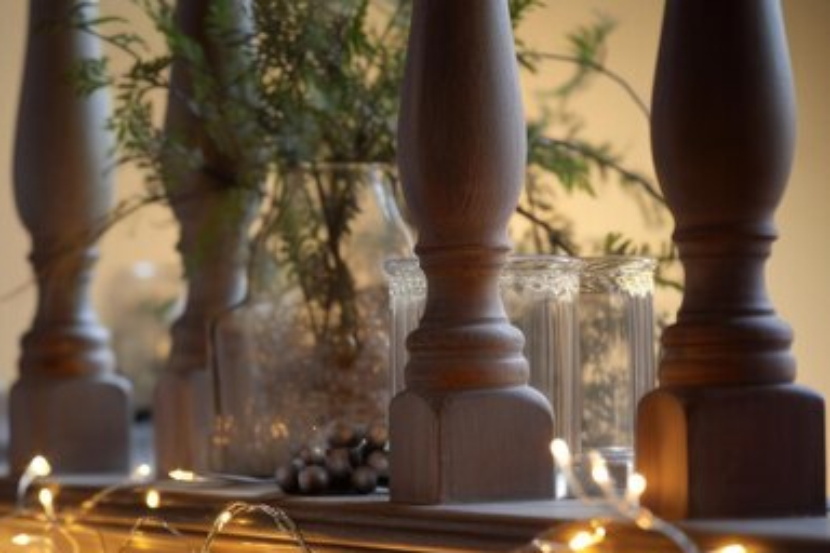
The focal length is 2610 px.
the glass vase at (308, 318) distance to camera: 1.7 m
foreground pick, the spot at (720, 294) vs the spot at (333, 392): The spot at (720, 294)
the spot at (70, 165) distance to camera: 1.8 m
